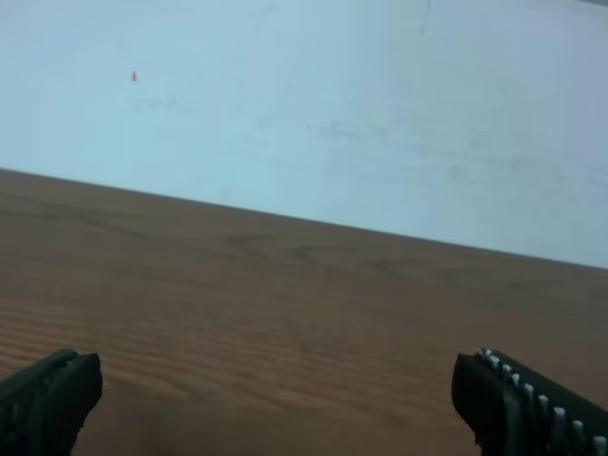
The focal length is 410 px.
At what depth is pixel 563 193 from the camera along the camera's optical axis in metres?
0.65

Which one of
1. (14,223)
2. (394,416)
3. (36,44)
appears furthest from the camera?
(36,44)

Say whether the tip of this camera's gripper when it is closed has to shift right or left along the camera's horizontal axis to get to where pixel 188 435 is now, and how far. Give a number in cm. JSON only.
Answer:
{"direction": "left", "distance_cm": 7.8}

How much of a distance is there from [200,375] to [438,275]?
1.202 feet

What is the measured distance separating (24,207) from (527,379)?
1.948ft

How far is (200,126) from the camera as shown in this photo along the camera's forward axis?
57.3 centimetres

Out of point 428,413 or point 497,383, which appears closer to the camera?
point 497,383

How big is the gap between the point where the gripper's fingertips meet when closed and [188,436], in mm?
243

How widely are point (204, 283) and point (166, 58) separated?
303 mm

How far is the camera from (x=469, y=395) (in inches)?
3.56

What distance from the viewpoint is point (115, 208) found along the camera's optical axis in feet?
1.82

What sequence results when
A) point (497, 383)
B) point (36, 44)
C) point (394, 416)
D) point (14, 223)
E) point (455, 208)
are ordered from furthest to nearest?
point (455, 208) > point (36, 44) > point (14, 223) > point (394, 416) > point (497, 383)

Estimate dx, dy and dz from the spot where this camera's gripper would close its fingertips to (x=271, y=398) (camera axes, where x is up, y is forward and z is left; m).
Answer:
(-0.107, 0.244, 0.020)

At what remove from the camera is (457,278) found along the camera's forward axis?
0.58 m

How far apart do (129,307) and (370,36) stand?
1.431ft

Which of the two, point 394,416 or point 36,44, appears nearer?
point 394,416

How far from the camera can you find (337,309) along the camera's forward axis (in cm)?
46.2

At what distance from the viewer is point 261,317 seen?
42.4 cm

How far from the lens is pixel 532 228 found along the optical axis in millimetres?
673

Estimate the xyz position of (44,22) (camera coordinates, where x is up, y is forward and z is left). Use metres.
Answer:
(0.265, 0.505, 0.333)

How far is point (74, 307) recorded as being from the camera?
379 mm

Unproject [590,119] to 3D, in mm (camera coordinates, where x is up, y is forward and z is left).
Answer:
(152, 596, -401)

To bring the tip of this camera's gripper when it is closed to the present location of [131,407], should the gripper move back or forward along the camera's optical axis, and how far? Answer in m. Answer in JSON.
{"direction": "forward", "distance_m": 0.207}

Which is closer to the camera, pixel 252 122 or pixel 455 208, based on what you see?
pixel 252 122

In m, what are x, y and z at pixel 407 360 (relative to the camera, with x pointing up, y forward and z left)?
(-0.132, 0.416, -0.102)

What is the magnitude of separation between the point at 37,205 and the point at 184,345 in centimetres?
31.6

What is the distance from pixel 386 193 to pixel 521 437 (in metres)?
0.57
